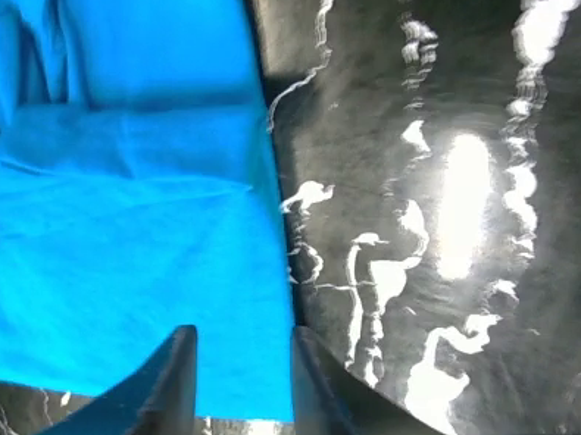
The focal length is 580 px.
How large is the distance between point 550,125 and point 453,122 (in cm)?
3.1

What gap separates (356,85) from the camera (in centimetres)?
21.1

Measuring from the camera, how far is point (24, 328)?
0.294 meters

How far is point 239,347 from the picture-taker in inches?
9.95

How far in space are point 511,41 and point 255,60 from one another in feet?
0.277

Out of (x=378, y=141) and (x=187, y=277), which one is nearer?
(x=378, y=141)

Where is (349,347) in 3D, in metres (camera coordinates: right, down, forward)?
(0.027, 0.061, 0.266)

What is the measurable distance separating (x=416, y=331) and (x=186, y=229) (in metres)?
0.109

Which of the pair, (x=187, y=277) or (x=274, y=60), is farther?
(x=187, y=277)

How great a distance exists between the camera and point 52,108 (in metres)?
0.227

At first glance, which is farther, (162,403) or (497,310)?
(497,310)

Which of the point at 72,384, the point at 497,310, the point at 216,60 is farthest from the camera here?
the point at 72,384

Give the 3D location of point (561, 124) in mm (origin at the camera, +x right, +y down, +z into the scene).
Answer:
(89, -30, 199)

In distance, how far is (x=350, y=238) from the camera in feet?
0.787

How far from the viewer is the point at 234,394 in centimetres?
26.6

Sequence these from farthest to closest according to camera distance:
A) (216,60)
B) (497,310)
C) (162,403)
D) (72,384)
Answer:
(72,384)
(497,310)
(216,60)
(162,403)

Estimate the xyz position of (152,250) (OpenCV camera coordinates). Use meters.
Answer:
(-0.060, 0.014, 0.245)

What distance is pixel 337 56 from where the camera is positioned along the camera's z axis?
20.8cm

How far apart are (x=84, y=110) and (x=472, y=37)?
0.475 ft

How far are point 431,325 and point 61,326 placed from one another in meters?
0.181

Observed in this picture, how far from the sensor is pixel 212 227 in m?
0.226

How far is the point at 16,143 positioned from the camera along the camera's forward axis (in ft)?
0.712

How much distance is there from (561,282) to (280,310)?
109 millimetres
